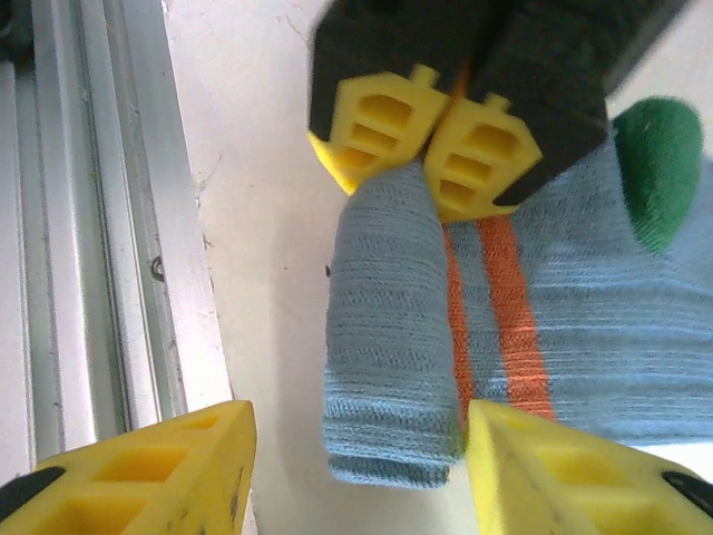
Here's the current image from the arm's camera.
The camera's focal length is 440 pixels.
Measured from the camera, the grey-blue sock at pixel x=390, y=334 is 98 millimeters away.
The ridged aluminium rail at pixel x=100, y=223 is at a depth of 146 millimeters.
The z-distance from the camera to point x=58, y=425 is 125 millimeters.
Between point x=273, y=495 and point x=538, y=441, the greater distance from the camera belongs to point x=273, y=495.
